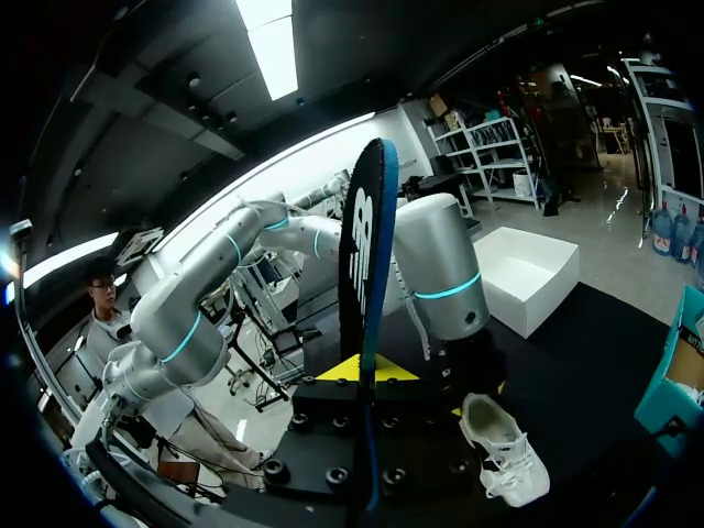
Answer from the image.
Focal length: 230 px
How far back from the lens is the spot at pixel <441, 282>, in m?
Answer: 0.27
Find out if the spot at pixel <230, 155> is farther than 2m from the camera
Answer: yes
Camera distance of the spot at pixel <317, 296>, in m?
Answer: 1.46
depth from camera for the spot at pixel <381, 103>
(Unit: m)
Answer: 4.07
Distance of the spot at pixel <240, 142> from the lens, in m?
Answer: 3.56
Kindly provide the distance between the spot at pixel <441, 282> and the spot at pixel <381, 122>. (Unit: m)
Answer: 5.14
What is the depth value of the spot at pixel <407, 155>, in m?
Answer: 4.51
